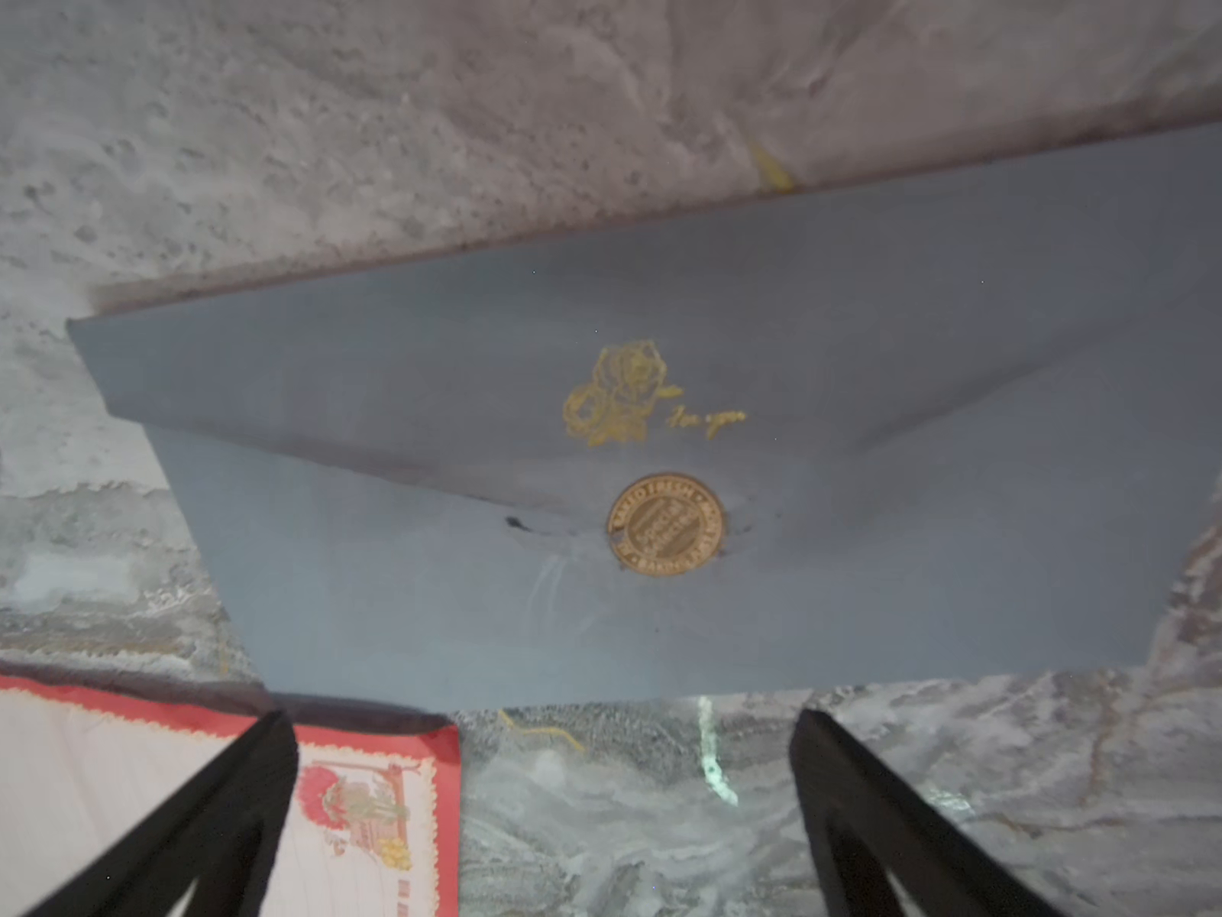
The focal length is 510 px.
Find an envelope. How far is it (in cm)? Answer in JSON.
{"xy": [932, 377], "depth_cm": 9.8}
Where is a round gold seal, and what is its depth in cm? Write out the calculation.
Pixel: (667, 520)
Endpoints: (609, 536), (723, 512)
Apparent size = √((723 − 609)² + (536 − 512)²) = 116 px
Actual size ≈ 2.5 cm
Depth = focal length × actual size ÷ apparent size = 510 × 2.5 ÷ 116 = 11.0 cm
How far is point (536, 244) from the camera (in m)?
0.093
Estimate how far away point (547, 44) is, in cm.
8.2
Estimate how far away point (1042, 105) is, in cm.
8.1
